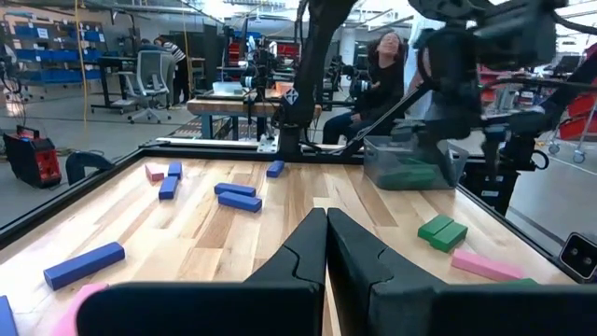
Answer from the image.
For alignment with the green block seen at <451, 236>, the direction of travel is right.
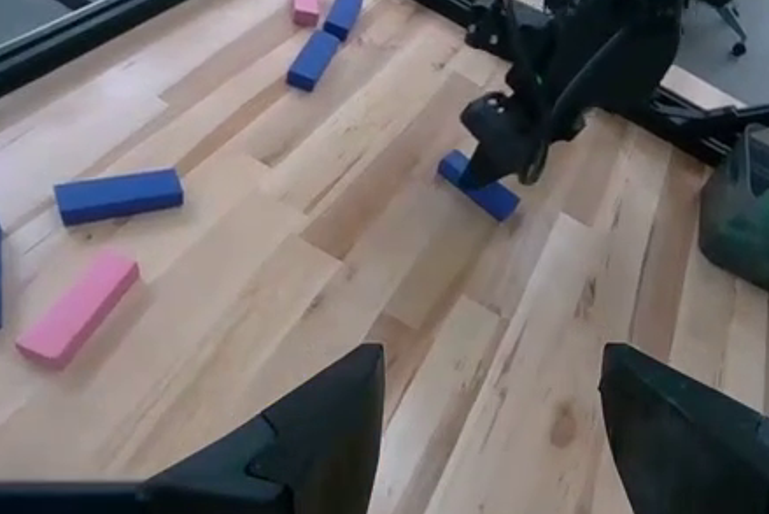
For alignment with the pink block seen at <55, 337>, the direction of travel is left.
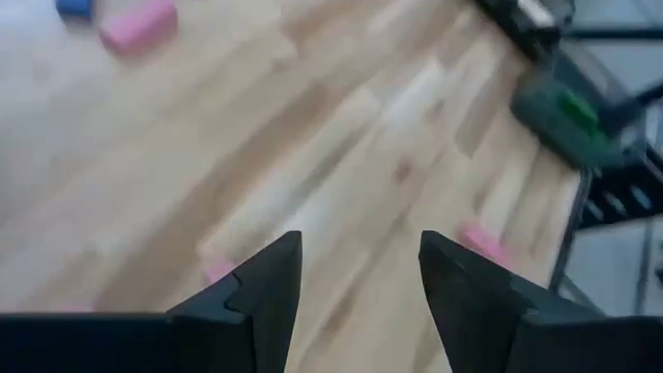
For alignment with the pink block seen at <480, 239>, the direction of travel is right.
